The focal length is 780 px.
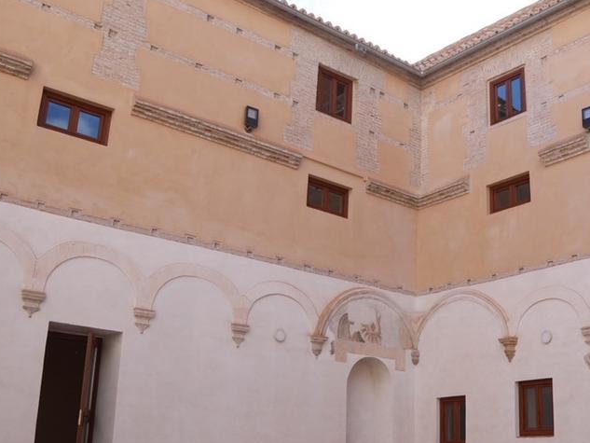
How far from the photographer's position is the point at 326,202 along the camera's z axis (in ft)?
45.2

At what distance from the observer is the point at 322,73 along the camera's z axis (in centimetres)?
1436

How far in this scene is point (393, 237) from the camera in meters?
14.5

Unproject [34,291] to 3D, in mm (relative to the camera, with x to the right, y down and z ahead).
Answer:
(-3244, 884, 10324)

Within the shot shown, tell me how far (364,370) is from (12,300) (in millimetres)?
6225

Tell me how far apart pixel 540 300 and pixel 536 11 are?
5109 millimetres

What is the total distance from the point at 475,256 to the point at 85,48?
23.3 ft

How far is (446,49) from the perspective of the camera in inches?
597

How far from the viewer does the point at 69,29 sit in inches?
454

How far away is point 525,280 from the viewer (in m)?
12.5

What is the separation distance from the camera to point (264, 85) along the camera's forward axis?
13.4 m

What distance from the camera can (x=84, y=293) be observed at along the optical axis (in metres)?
10.8

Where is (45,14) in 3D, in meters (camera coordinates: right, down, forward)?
(-3.40, -2.84, 11.37)

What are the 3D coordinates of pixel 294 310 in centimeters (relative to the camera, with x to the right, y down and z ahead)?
(-1, 143, 1267)

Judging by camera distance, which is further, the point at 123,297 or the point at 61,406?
the point at 61,406

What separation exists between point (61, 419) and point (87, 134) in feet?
20.4

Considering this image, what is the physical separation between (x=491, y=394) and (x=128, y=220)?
6.34m

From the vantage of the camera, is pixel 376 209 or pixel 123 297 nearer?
pixel 123 297

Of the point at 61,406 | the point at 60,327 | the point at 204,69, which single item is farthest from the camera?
the point at 61,406

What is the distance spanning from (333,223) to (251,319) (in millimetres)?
2452

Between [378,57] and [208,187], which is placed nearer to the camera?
[208,187]

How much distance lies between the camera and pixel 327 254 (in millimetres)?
13398

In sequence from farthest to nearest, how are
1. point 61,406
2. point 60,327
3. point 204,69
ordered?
point 61,406, point 204,69, point 60,327
